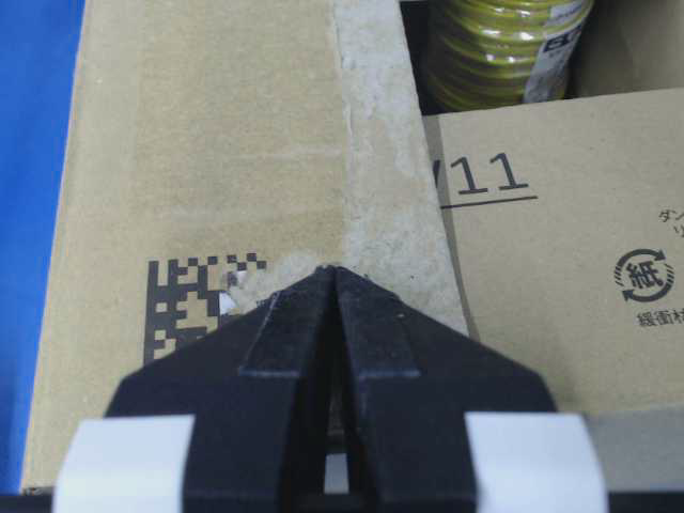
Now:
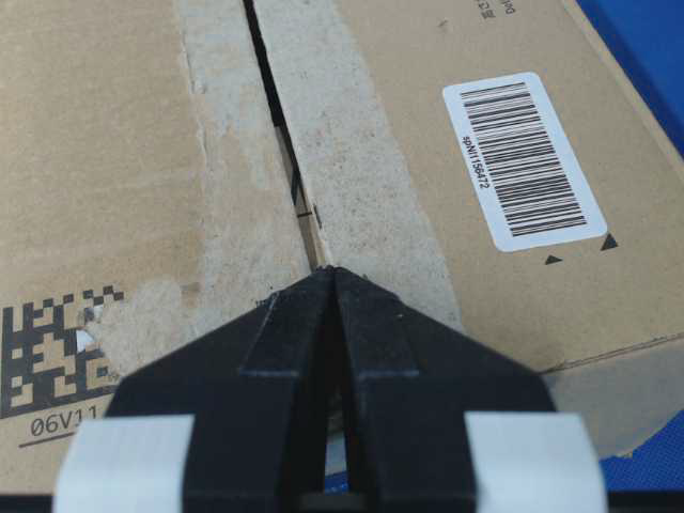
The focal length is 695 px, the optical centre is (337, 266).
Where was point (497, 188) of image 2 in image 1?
moved
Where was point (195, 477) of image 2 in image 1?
on the gripper
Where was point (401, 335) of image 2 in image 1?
on the gripper
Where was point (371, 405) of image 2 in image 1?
on the gripper
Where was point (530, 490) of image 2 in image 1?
on the gripper
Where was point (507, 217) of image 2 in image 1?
moved
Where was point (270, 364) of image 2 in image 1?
on the gripper
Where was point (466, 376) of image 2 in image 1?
on the gripper
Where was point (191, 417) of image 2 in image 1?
on the gripper
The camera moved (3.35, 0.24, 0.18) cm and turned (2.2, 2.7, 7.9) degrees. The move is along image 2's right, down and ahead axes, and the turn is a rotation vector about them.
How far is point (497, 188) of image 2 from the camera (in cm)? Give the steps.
Match in image 1: it moved, so can't triangulate
Depth by eye: about 18.6 cm
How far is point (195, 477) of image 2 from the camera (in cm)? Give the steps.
Match in image 1: it moves with the camera, so can't triangulate
Depth by eye: about 7.8 cm
